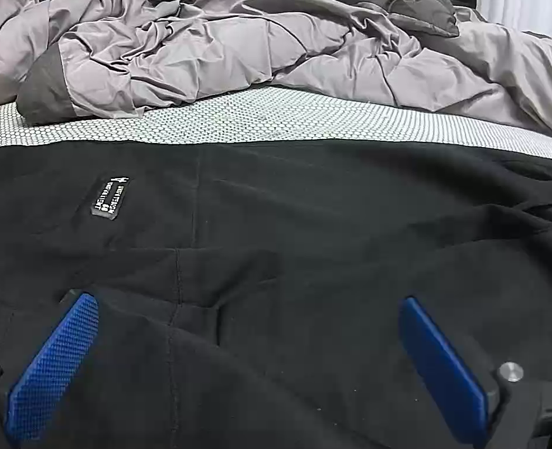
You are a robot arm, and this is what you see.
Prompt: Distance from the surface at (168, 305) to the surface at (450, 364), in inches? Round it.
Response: 8

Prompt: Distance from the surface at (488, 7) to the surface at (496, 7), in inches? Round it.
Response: 2

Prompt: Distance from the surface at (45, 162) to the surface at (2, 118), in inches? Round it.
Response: 12

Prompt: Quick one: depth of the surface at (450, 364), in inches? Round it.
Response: 3

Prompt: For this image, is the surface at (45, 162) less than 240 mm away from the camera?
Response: No

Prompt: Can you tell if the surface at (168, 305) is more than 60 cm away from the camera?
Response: No

